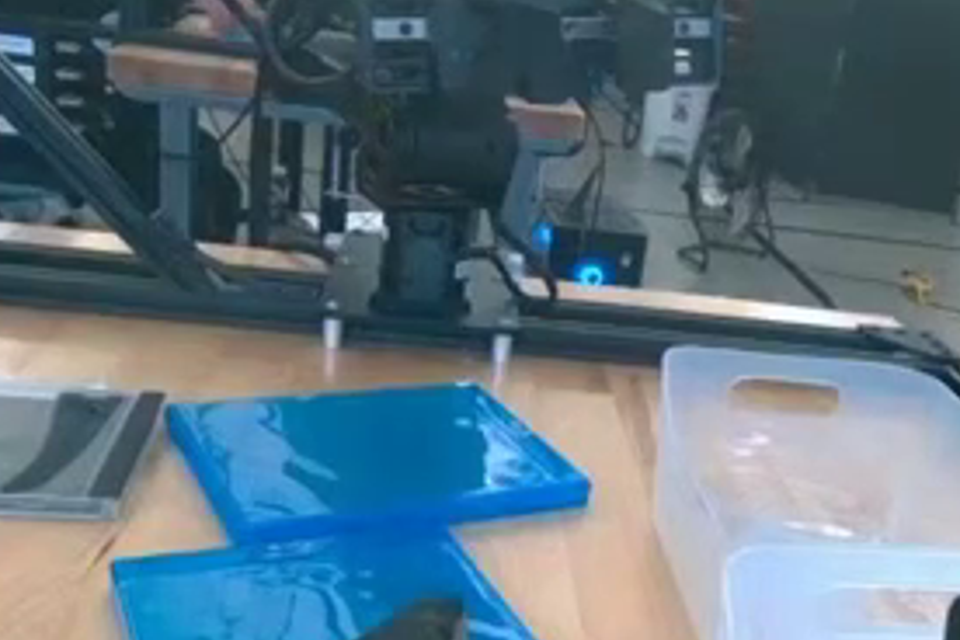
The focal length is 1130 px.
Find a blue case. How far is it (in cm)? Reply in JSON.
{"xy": [318, 467], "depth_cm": 52.4}
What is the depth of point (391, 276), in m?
0.726
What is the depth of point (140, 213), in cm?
69.4
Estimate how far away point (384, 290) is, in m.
0.730
